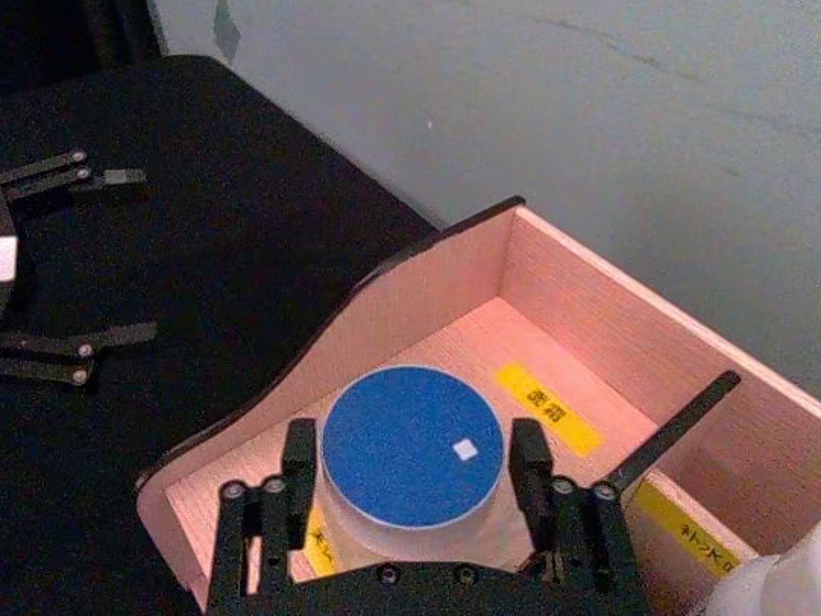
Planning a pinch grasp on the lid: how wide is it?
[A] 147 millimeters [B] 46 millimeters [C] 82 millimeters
[B]
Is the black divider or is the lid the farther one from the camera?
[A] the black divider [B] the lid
[A]
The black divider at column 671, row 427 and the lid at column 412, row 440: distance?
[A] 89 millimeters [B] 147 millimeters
[A]
